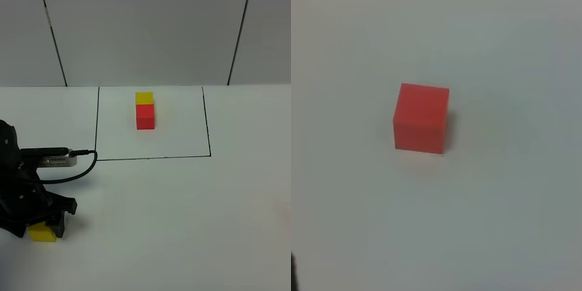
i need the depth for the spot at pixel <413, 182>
40.2 centimeters
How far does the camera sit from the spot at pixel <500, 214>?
38.6 centimeters
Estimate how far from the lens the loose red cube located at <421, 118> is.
38.4 centimeters
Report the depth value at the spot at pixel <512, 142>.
42.8 centimeters
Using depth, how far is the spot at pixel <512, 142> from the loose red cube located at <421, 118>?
8.9 centimeters
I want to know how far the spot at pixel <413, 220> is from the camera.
38.2 centimeters
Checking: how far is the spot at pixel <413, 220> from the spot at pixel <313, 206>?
7.7 centimeters
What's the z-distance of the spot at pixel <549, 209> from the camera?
39.0 centimeters
